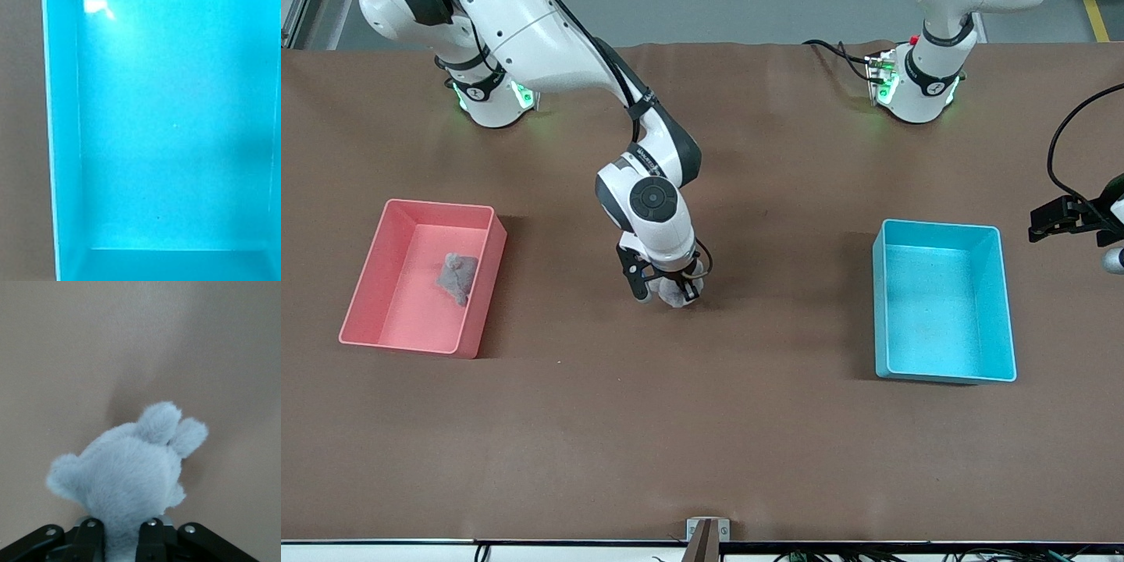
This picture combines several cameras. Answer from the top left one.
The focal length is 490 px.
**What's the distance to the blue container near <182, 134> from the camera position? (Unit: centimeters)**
55.1 centimeters

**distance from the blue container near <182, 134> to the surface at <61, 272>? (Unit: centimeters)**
19.8 centimeters

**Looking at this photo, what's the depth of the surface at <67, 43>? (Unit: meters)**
0.498 meters

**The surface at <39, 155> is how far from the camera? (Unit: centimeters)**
56.5 centimeters

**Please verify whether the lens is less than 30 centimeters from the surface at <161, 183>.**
no

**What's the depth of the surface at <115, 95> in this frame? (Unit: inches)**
21.4 inches

